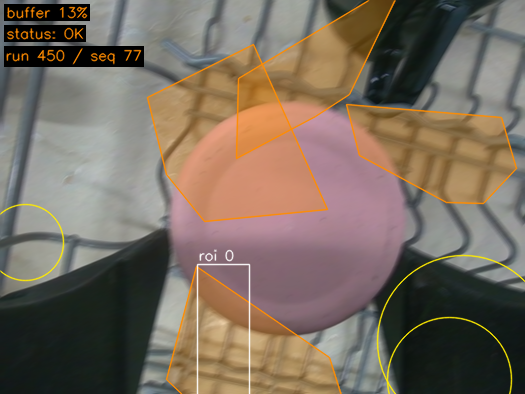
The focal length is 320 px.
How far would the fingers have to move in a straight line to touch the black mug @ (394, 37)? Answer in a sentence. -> The distance separating the black mug @ (394, 37) from the fingertips is 12.0 centimeters.
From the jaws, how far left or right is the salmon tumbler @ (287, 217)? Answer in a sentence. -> Seen from the wrist camera, the salmon tumbler @ (287, 217) is offset from the fingertips by 0.7 centimeters right.
